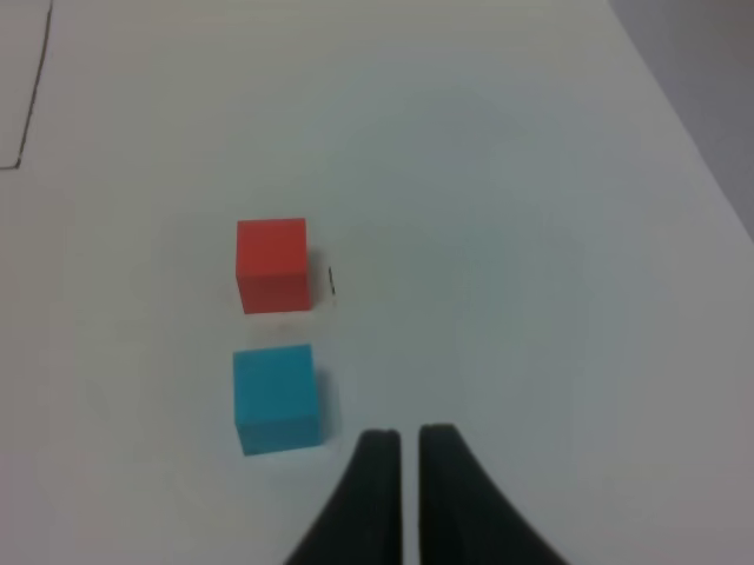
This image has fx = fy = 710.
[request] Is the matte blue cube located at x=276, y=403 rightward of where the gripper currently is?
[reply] No
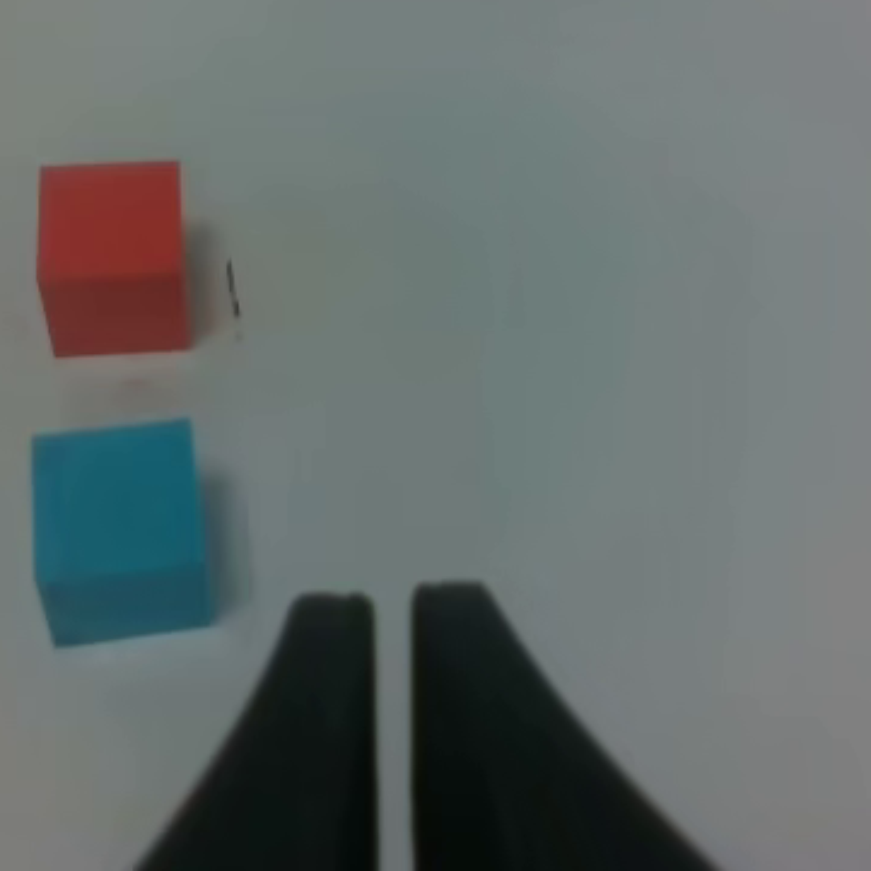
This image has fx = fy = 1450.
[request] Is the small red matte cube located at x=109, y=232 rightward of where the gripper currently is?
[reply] No
